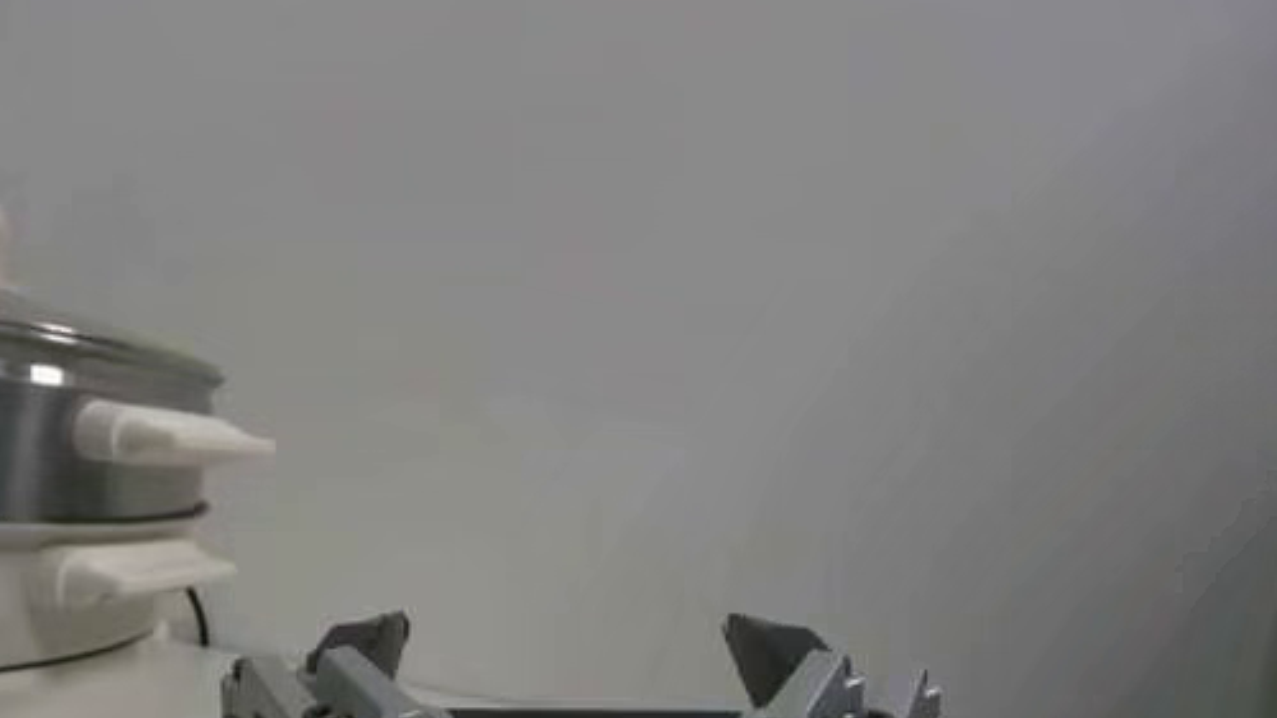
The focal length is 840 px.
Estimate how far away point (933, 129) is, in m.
0.669
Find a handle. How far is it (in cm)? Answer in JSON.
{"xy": [98, 573], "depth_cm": 33.5}
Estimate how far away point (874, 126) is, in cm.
67.3
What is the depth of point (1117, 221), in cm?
65.6
